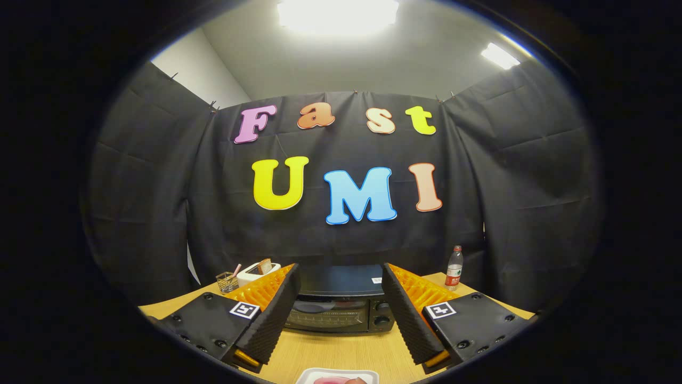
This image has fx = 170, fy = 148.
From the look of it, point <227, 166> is 820 millimeters from the camera.
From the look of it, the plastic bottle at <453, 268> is 489 millimeters from the camera.
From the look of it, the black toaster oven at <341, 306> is 307 millimeters from the camera.
